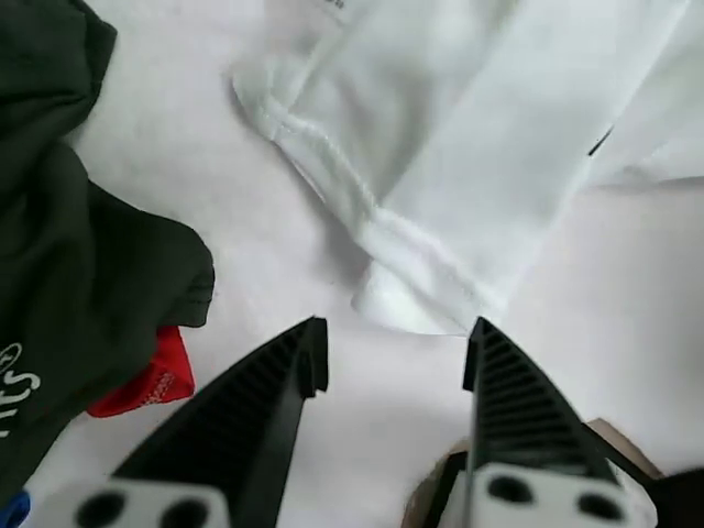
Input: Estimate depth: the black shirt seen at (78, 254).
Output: 0.156 m
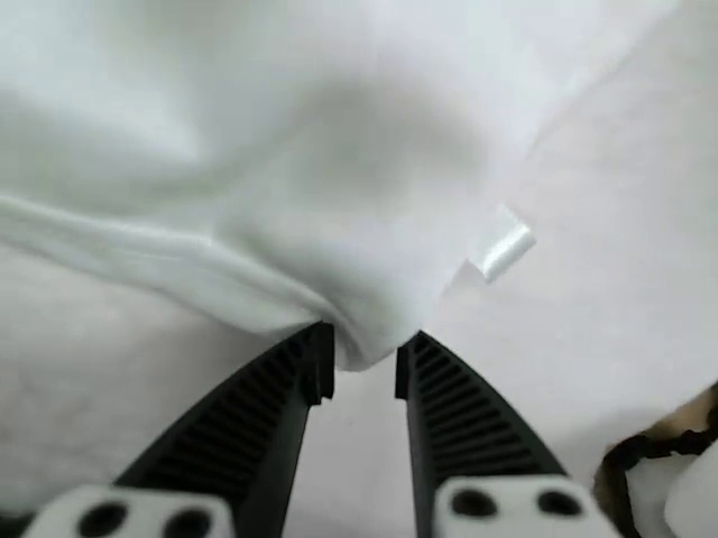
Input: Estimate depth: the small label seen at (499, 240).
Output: 0.141 m
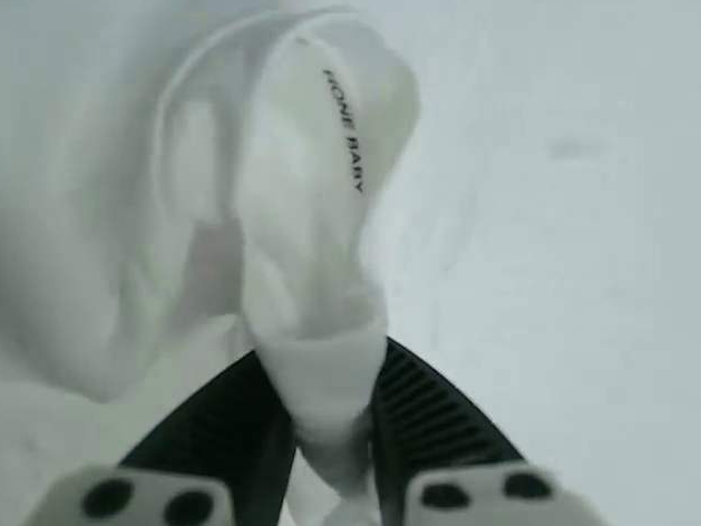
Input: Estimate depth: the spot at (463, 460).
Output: 0.085 m
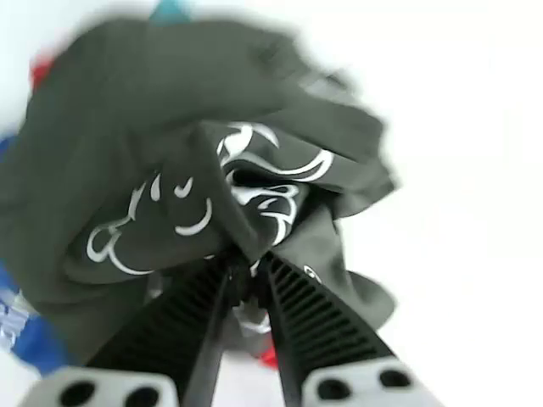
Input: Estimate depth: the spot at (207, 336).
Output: 0.091 m
